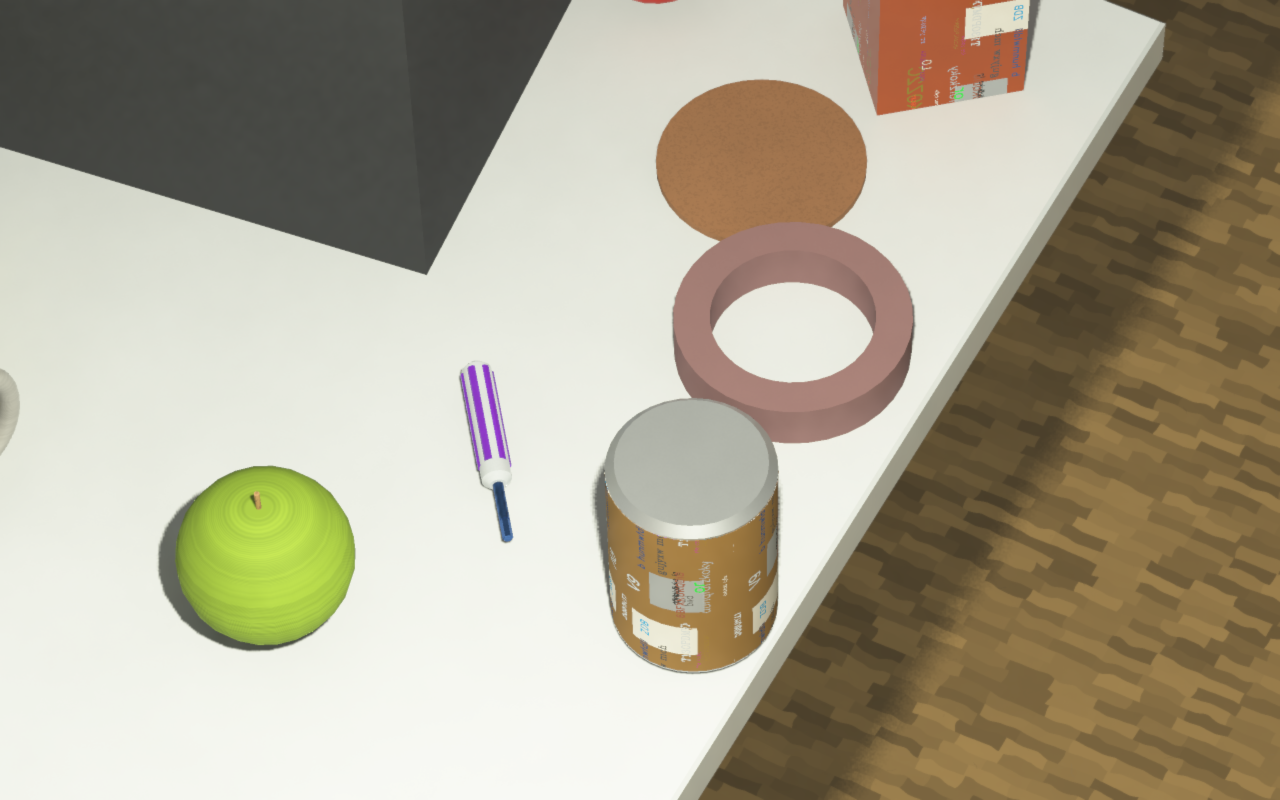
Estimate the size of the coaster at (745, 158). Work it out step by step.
Physical span ≈ 10.0 cm
Endpoints: (656, 170), (864, 143)
Span in pixels = √((864 - 656)² + (170 - 143)²) = 210 px
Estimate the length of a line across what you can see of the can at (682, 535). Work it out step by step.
Physical span ≈ 7.3 cm
Endpoints: (607, 535), (778, 535)
Span in pixels = 778 - 607 = 171 px
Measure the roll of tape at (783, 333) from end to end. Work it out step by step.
Physical span ≈ 10.8 cm
Endpoints: (674, 333), (912, 333)
Span in pixels = 912 - 674 = 238 px
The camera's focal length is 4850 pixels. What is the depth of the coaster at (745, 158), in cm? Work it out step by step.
Depth = focal length · physical span / span in pixels = 4850 · 10.0 / 210 = 231.0 cm
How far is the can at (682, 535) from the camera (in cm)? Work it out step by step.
Depth = focal length · physical span / span in pixels = 4850 · 7.3 / 171 = 207.0 cm
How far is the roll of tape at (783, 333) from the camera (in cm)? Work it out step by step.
Depth = focal length · physical span / span in pixels = 4850 · 10.8 / 238 = 220.1 cm
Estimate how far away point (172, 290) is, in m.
2.259
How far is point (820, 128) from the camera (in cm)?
230.4
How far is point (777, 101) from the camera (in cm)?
231.5
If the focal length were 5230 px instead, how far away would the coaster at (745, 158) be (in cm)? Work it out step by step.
Depth = focal length · physical span / span in pixels = 5230 · 10.0 / 210 = 249.0 cm
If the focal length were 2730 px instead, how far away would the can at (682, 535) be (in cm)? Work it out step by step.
Depth = focal length · physical span / span in pixels = 2730 · 7.3 / 171 = 116.5 cm
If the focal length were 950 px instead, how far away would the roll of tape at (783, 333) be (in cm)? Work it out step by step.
Depth = focal length · physical span / span in pixels = 950 · 10.8 / 238 = 43.1 cm
